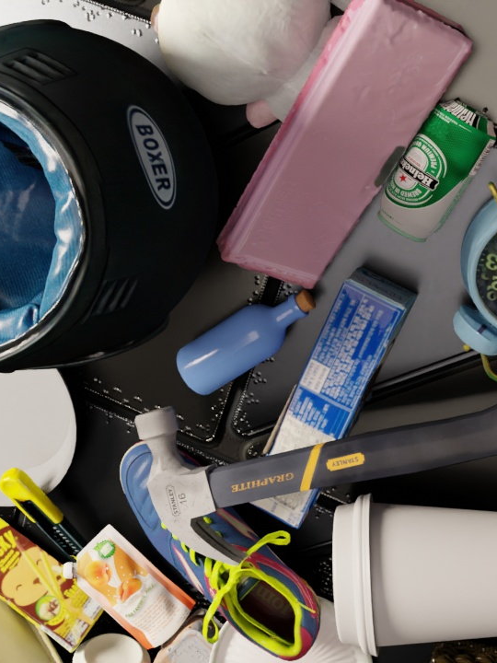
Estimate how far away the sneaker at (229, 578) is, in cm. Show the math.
Opposite edges: (122, 491), (319, 616)
True span across the view ≈ 21.0 cm
Apparent span = sqrt((319 - 122)^2 + (616 - 491)^2) = 233 px
Focal length ≈ 840 px
Depth = focal length * true span / apparent span = 840 * 21.0 / 233 = 75.7 cm
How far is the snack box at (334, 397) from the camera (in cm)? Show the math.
Opposite edges: (387, 279), (269, 515)
True span across the view ≈ 22.3 cm
Apparent span = sqrt((387 - 269)^2 + (515 - 279)^2) = 264 px
Depth = focal length * true span / apparent span = 840 * 22.3 / 264 = 71.0 cm
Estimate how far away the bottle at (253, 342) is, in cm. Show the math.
Opposite edges: (181, 378), (312, 297)
True span across the view ≈ 13.2 cm
Apparent span = sqrt((312 - 181)^2 + (378 - 297)^2) = 154 px
Depth = focal length * true span / apparent span = 840 * 13.2 / 154 = 72.0 cm
